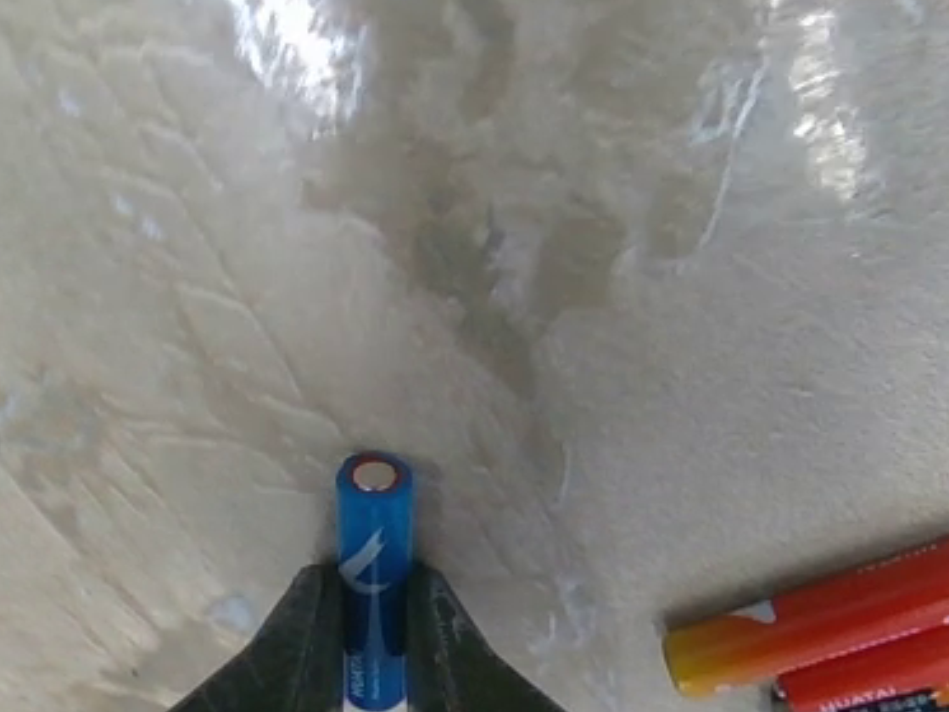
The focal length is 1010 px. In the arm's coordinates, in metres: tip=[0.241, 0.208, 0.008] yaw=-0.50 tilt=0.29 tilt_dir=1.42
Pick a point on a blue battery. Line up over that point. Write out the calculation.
Blue battery: at (375, 479)
Where the gripper would land: (377, 588)
Offset right in the image ≈ 0.000 m
Offset up in the image ≈ 0.021 m
Image right, in the arm's axes = (cos(yaw), sin(yaw)) = (cos(-0.50), sin(-0.50)) = (0.878, -0.479)
Image up, in the arm's axes = (-sin(yaw), cos(yaw)) = (0.479, 0.878)
Move = offset right * image right + offset up * image up = 0.000 * (0.878, -0.479) + 0.021 * (0.479, 0.878) = (0.010, 0.018) m
Target = tip + move = (0.241, 0.208) + (0.010, 0.018) = (0.251, 0.226) m
Distance to move = sqrt(0.010^2 + 0.018^2) = 0.021 m
Lined up before moving (within 0.02 m)? 0.021 >= 0.02, so no
